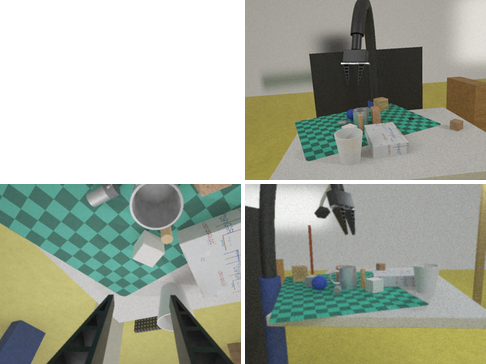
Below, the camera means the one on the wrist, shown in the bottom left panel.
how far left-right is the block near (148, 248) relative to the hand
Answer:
Right 1.0cm
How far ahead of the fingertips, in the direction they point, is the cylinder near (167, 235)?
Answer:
12.6cm
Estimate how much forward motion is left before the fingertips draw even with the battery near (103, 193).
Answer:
16.2cm
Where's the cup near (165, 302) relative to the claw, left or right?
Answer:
Right
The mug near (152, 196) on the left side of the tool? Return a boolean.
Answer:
False
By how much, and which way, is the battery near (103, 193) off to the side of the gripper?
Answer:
Left 6.1cm
